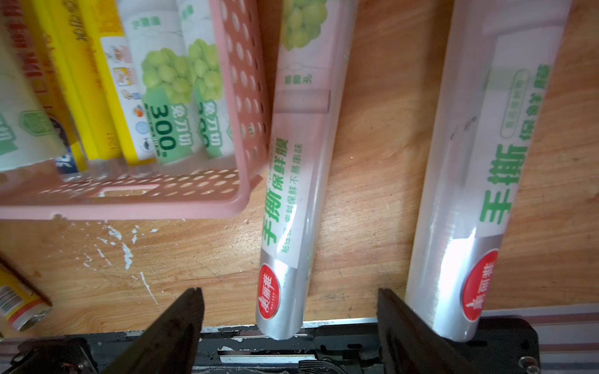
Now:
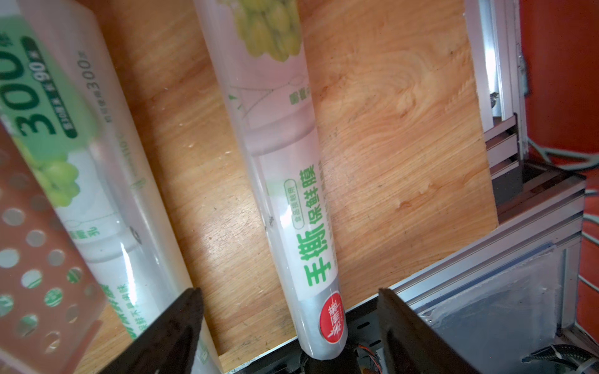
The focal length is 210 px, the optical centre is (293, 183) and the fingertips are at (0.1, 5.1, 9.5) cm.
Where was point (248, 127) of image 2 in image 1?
[502, 3]
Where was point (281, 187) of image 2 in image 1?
[508, 78]
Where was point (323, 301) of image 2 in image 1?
[484, 251]
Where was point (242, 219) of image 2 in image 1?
[391, 149]
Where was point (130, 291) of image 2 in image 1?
[302, 155]
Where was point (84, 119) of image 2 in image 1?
out of view
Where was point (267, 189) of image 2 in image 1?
[487, 81]
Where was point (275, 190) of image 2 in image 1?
[497, 82]
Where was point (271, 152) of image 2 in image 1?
[517, 32]
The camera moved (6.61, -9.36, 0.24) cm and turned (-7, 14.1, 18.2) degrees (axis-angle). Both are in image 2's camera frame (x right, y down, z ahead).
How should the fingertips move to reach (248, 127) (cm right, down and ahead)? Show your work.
Match in image 1: (502, 3)
Lens distortion: small
Without the rotation = (502, 3) rotated by (7, -14.1, -18.2) degrees = (375, -60)
Disparity in y = -60 - 127 = -187 px
Pixels from centre = -60 - 183 = -243 px
Depth = (focal length * move down - pixels from centre * move ahead) / disparity = (210 * (-9.36) - (-243) * 0.24) / (-187) = (-1965.6 - (-58.32)) / (-187) = -1907.28 / (-187) = 10.2 cm
Right of the camera: about -2.2 cm
Down from the camera: about -2.5 cm
Offset = (right, down, depth) - fingertips = (-2.2, -2.5, 10.2) - (0.1, 5.1, 9.5) = (-2.3, -7.6, 0.7) cm
Between the fingers? no
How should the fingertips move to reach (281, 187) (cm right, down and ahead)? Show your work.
Match in image 1: (508, 78)
Lens distortion: small
Without the rotation = (508, 78) rotated by (7, -14.1, -18.2) degrees = (395, 16)
Disparity in y = 16 - 187 = -171 px
Pixels from centre = 16 - 183 = -167 px
Depth = (focal length * move down - pixels from centre * move ahead) / disparity = (210 * (-9.36) - (-167) * 0.24) / (-171) = (-1965.6 - (-40.08)) / (-171) = -1925.52 / (-171) = 11.3 cm
Right of the camera = (x - centre x) * depth / focal length = (281 - 293) * 11.3 / 210 = -0.6 cm
Down from the camera = (y - centre y) * depth / focal length = (187 - 183) * 11.3 / 210 = 0.2 cm
Offset = (right, down, depth) - fingertips = (-0.6, 0.2, 11.3) - (0.1, 5.1, 9.5) = (-0.7, -4.9, 1.8) cm
Between the fingers? no
